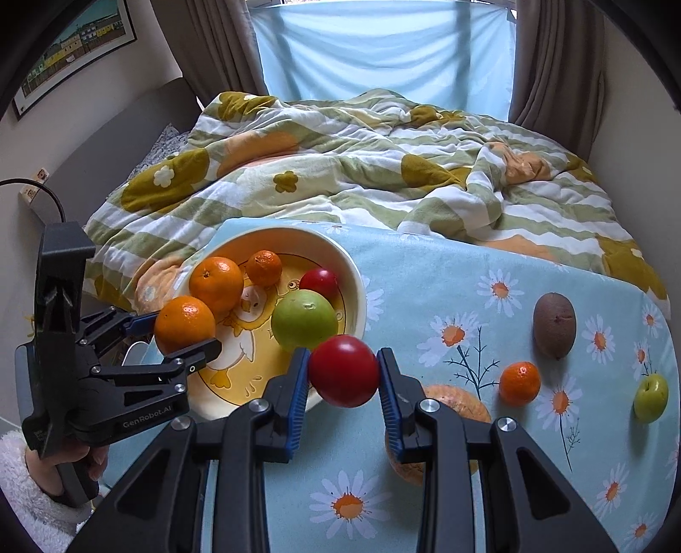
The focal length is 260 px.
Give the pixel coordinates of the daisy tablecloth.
<426, 281>
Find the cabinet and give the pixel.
I can't find the cabinet in this picture.
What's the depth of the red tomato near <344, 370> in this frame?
4.0 in
